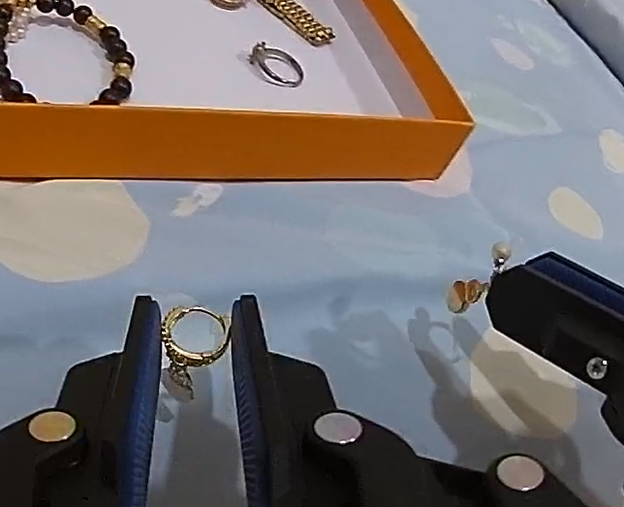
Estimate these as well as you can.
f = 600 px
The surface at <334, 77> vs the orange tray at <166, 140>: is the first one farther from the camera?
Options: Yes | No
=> Yes
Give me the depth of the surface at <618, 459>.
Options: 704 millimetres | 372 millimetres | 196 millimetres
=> 196 millimetres
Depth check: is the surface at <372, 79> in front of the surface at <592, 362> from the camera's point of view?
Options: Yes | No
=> No
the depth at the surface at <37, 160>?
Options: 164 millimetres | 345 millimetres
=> 164 millimetres
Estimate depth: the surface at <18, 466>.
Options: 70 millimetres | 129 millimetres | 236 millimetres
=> 70 millimetres
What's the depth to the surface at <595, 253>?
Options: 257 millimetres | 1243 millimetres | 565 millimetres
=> 257 millimetres
